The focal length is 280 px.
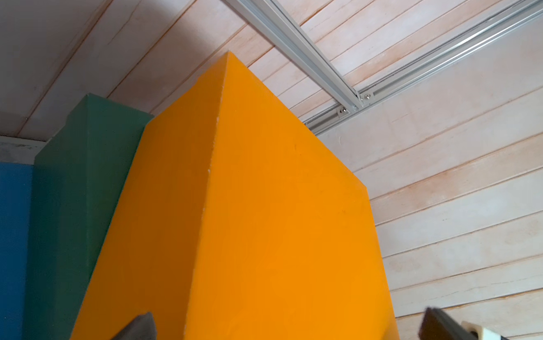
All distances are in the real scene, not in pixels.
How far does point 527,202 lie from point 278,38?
1.730 feet

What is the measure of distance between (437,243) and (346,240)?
1.310ft

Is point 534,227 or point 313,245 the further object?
point 534,227

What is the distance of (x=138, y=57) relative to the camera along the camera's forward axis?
37.3 cm

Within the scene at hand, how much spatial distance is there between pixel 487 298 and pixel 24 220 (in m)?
0.713

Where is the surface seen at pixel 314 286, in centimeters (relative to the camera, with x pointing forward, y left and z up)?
(20.1, -3.2, -8.0)

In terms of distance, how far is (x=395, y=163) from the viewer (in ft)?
1.958

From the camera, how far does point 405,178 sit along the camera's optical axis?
23.07 inches

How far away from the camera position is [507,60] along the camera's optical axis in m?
0.499

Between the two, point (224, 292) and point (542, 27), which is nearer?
point (224, 292)

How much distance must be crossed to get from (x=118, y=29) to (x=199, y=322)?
1.070 ft

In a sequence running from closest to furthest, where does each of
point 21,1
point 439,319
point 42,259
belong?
point 439,319 → point 42,259 → point 21,1

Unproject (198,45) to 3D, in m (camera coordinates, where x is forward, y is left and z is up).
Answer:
(0.386, 0.099, 0.161)

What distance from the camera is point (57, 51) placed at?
0.328 metres

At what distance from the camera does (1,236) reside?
0.265 meters

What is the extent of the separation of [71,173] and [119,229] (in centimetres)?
7.5

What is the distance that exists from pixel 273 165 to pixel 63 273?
0.577ft

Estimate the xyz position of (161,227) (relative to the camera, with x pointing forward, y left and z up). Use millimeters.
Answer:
(171, 65, -32)

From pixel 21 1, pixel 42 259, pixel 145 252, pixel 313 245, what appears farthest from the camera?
pixel 21 1

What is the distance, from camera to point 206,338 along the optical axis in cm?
12.7

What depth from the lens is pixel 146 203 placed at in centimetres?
19.8

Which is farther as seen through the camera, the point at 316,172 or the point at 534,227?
the point at 534,227

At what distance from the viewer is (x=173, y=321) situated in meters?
0.128
